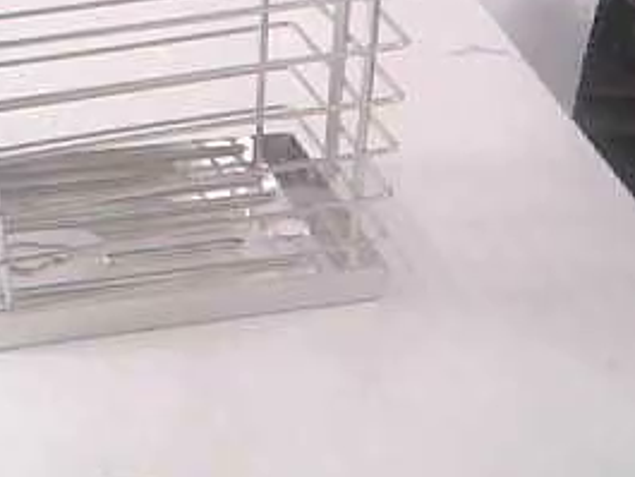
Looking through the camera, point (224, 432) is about 13.5 inches away.
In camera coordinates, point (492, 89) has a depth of 21.0 inches.
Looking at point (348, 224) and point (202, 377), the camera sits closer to point (202, 377).
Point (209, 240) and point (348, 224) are 2.0 inches apart.
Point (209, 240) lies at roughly 16.4 inches from the camera.
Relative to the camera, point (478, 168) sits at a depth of 18.8 inches.
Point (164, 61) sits 21.1 inches from the camera.
